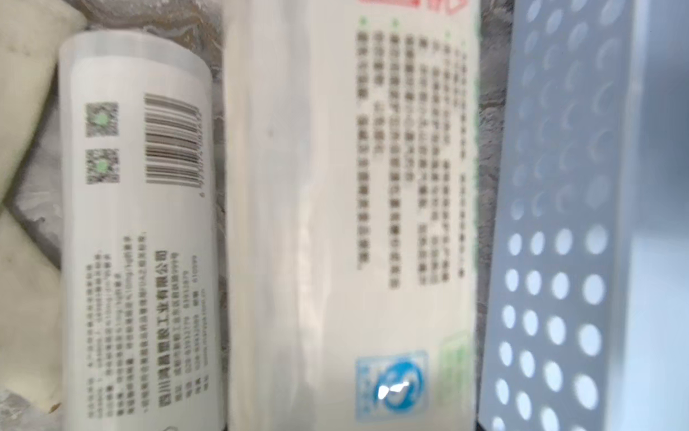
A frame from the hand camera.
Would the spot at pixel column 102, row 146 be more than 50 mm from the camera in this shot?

yep

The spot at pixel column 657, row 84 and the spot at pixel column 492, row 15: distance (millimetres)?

Straight line: 101 mm.

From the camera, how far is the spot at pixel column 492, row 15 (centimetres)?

About 19.1 cm from the camera.

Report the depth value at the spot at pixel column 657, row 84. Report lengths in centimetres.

Maybe 20.3 cm.

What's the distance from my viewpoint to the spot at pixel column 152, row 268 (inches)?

It's 4.6 in away.

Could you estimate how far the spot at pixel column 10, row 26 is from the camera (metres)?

It's 0.150 m away.

